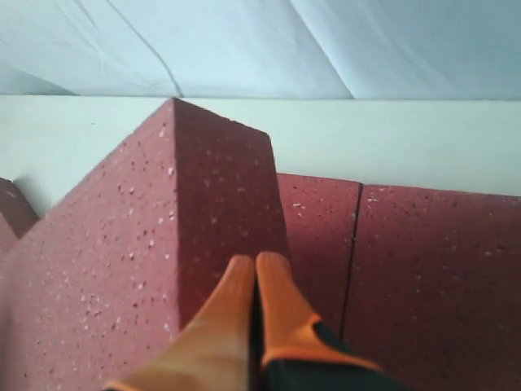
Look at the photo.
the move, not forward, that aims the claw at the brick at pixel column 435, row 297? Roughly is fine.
Right 10 cm, then down 8 cm.
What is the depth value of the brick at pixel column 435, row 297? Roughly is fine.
24 cm.
